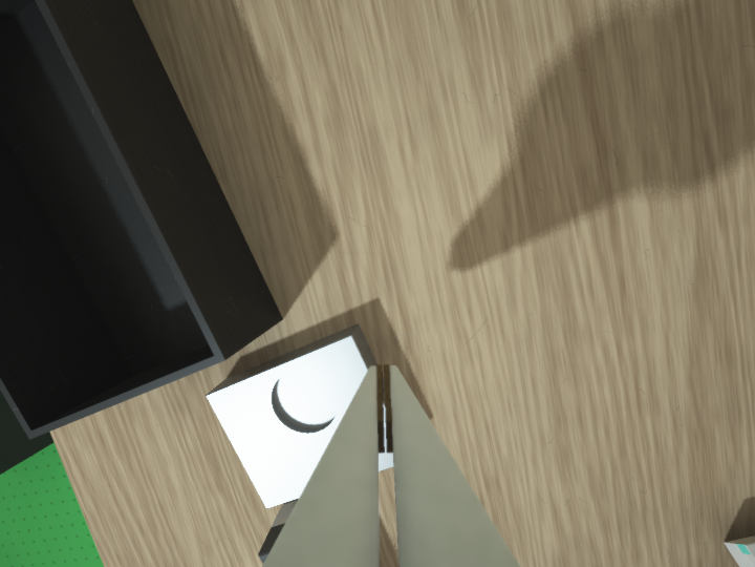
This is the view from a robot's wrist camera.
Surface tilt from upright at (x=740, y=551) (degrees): 0°
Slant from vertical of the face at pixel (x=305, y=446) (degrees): 90°
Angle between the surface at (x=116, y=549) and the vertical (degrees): 90°
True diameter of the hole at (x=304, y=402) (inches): 1.6 in
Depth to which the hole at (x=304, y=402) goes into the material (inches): 0.2 in
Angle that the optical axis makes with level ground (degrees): 78°
